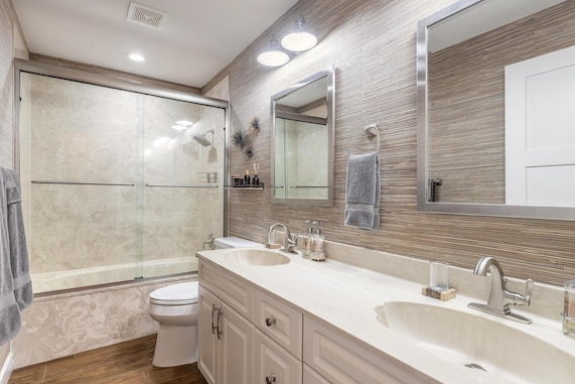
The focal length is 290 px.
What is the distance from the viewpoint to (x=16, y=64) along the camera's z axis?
1.98m

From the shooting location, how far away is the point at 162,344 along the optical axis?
1988 mm

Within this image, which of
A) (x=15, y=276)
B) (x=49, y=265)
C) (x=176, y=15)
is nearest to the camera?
(x=15, y=276)

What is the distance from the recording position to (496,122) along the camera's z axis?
1048mm

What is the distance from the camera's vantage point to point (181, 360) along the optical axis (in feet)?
6.54

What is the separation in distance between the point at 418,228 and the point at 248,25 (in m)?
1.90

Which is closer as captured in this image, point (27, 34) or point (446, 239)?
point (446, 239)

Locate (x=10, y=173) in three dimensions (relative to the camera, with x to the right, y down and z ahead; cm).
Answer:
(-132, -9, 133)

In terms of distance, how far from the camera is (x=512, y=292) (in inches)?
36.1

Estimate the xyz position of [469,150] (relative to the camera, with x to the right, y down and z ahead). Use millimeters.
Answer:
(675, -153, 1111)

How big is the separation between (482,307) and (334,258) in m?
0.77

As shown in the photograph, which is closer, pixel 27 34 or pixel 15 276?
pixel 15 276

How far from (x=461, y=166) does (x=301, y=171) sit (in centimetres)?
99

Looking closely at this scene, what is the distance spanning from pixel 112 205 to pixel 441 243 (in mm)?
2931

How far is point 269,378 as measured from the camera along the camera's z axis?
1.11 m

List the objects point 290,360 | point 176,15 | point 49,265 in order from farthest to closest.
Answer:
point 49,265 > point 176,15 > point 290,360

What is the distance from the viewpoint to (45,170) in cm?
263

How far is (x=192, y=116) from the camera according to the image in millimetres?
2931

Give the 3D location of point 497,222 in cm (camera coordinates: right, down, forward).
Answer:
(73, 10, 104)

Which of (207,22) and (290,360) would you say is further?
(207,22)

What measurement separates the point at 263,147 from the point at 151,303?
4.65 ft

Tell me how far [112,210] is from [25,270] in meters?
1.64

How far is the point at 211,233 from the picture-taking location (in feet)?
9.73
